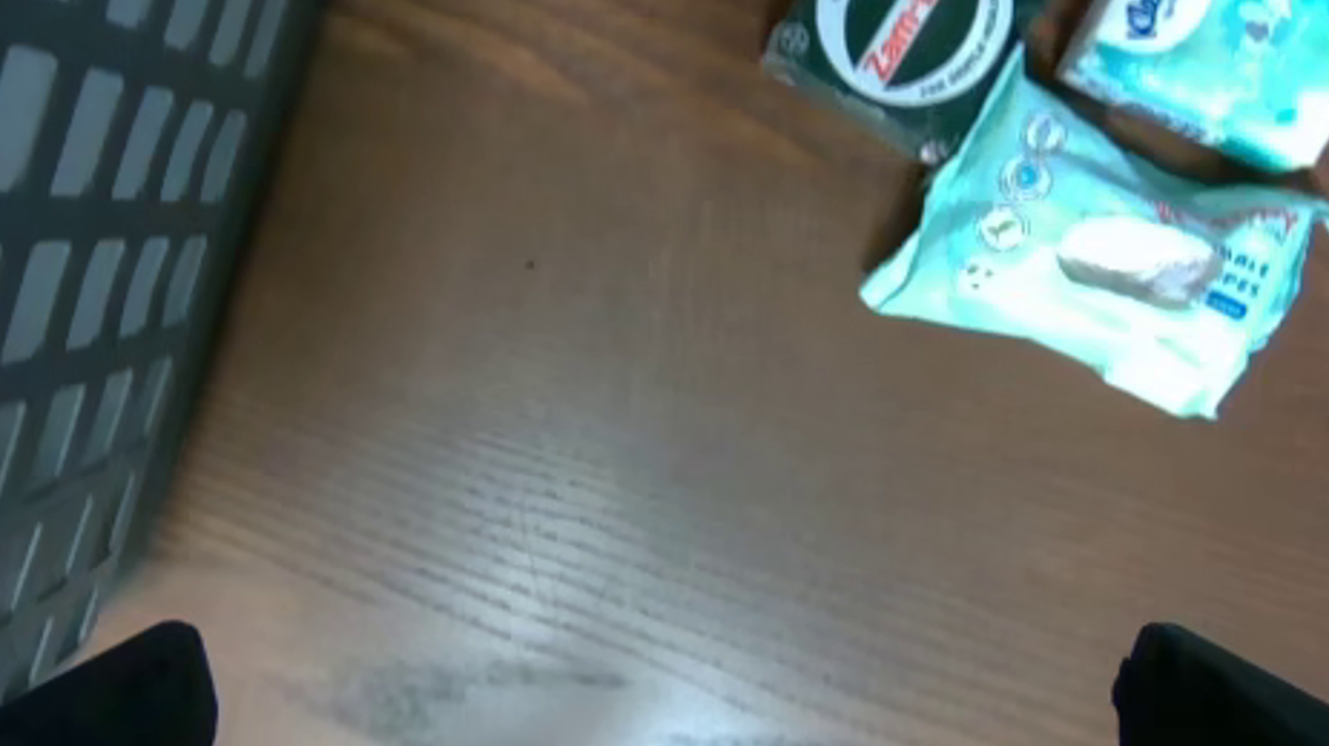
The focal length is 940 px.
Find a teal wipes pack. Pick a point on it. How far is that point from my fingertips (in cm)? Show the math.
Where the fingertips would meet: pixel (647, 682), depth ~ 9.5 cm
Teal wipes pack: pixel (1106, 265), depth ~ 27.2 cm
Ahead = object depth - fingertip depth = 27.2 - 9.5 = 17.7 cm
Right of the fingertips ~ 13.3 cm
Down from the fingertips ~ -5.9 cm
Distance = sqrt(ahead**2 + right**2 + down**2) = sqrt(17.7**2 + 13.3**2 + (-5.9)**2) = 22.9 cm
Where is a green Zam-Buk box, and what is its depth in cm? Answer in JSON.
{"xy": [908, 12], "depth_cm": 26.6}
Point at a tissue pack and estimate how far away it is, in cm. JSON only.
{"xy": [1229, 18], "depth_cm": 25.8}
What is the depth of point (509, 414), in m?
0.308
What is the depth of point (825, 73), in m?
0.271
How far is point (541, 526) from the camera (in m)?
0.311
